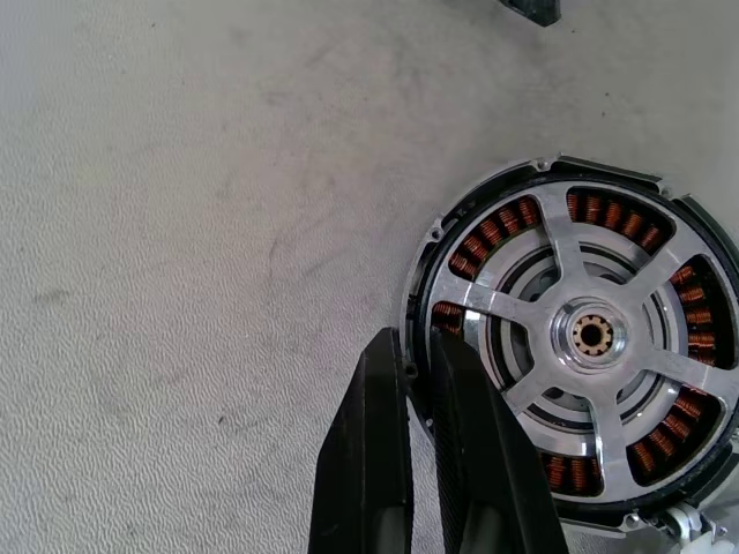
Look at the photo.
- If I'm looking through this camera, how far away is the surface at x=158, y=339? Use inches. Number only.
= 5.0
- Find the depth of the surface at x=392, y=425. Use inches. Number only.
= 2.7
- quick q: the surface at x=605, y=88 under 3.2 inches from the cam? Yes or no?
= No.
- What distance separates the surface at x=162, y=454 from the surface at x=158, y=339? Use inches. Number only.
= 1.2
